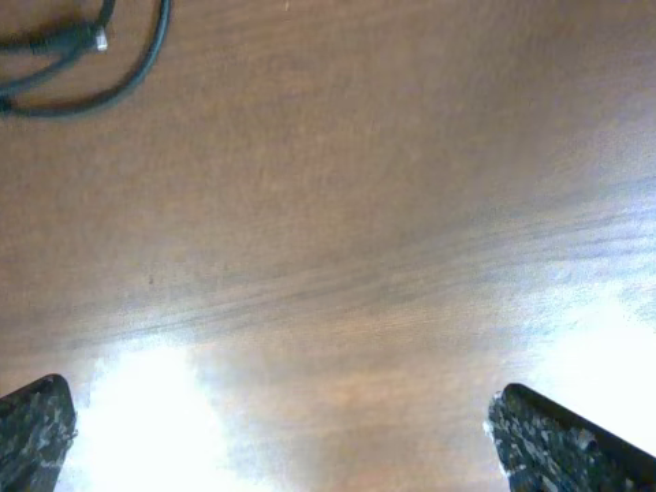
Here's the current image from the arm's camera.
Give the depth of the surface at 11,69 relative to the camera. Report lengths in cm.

25.1 centimeters.

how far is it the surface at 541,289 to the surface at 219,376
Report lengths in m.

0.231 meters.

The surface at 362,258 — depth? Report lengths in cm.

29.1 centimeters.

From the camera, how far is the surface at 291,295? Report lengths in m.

0.301 meters.

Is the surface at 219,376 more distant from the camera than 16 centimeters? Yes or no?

Yes.

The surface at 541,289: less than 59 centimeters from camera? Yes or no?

Yes.

